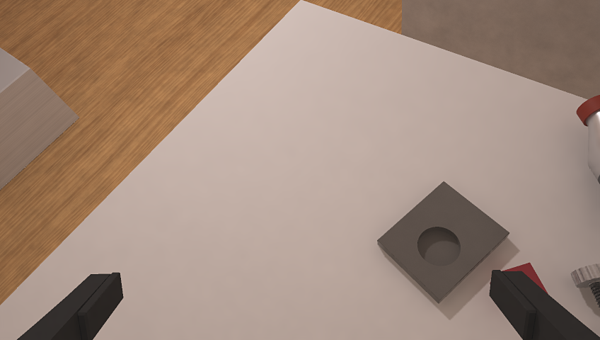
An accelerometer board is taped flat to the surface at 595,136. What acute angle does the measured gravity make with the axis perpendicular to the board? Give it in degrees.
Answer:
71
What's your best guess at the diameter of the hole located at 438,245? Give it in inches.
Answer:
1.4
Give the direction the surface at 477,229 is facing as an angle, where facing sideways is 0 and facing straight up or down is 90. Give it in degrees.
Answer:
90
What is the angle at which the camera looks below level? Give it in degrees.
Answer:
57
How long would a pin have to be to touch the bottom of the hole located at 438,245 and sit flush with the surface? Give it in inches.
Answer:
0.3
